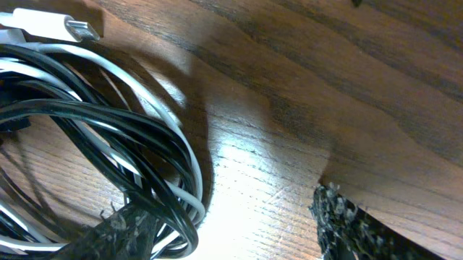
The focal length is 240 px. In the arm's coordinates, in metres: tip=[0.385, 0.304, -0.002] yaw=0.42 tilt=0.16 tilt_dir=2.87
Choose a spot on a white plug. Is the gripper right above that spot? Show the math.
White plug: pixel (47, 24)
Where the gripper would land: (231, 203)
Gap right in the image ≈ -0.056 m
Gap up in the image ≈ 0.071 m
Image right, in the arm's axes = (cos(yaw), sin(yaw)) = (cos(0.42), sin(0.42)) = (0.913, 0.408)
Image up, in the arm's axes = (-sin(yaw), cos(yaw)) = (-0.408, 0.913)
Move = gap right × image right + gap up × image up = -0.056 × (0.913, 0.408) + 0.071 × (-0.408, 0.913) = (-0.080, 0.042) m
New position = tip + move = (0.385, 0.304) + (-0.080, 0.042) = (0.305, 0.346) m
Distance to move = √((-0.080)² + 0.042²) = 0.090 m
Lined up (within 0.02 m)? 0.090 ≥ 0.02, so no
